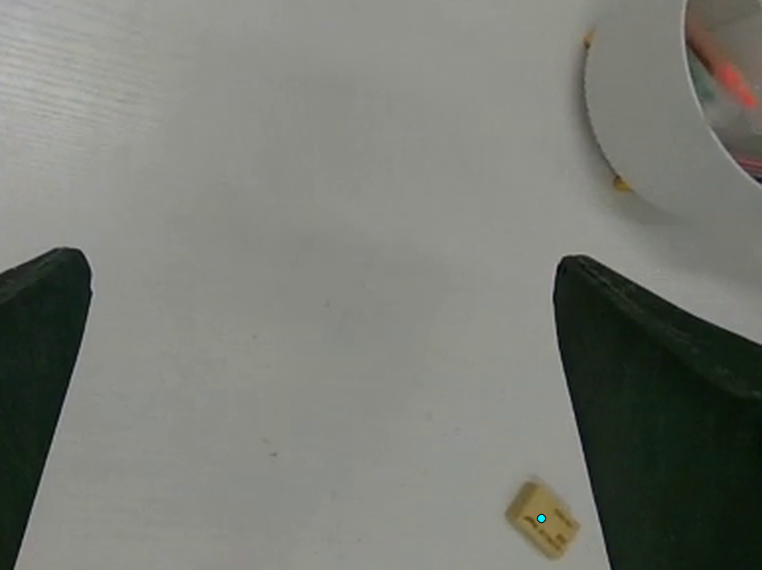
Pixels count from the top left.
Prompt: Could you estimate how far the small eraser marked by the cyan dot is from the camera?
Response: 15.2 inches

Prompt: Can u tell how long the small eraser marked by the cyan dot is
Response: 1.5 inches

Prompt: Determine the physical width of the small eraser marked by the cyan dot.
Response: 1.0 inches

